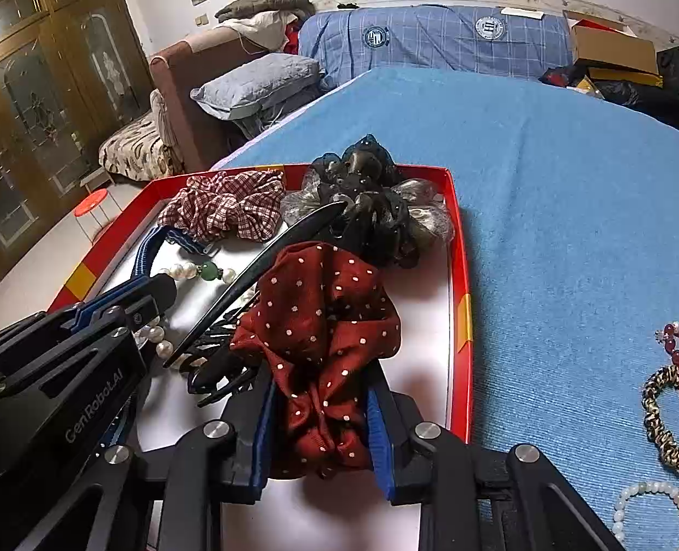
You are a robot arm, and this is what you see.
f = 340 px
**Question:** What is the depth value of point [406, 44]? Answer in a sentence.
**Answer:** From the viewpoint of this photo, point [406, 44] is 4.3 feet away.

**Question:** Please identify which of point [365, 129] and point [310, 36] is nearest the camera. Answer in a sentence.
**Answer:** Weighing point [365, 129] against point [310, 36] for camera distance, the nearer is point [365, 129].

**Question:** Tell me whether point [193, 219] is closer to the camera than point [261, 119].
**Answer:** yes

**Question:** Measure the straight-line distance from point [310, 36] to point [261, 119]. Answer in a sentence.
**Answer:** The real-world distance between point [310, 36] and point [261, 119] is approximately 2.2 feet.

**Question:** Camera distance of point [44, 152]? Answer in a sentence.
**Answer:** In this image, the depth of point [44, 152] is roughly 6.8 feet.

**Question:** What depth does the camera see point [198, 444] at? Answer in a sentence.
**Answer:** From where the picture was taken, point [198, 444] is about 0.2 feet away.

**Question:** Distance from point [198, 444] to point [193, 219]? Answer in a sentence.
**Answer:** The 3D distance between point [193, 219] and point [198, 444] comes to 0.6 feet.

